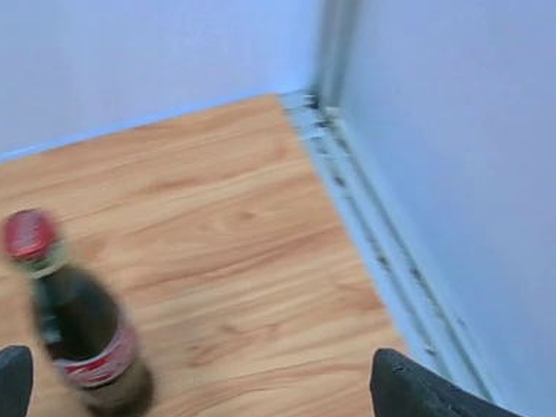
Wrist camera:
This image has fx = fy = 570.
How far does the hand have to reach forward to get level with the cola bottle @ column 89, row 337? Approx. 0.108 m.
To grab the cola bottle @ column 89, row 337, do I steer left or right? Left!
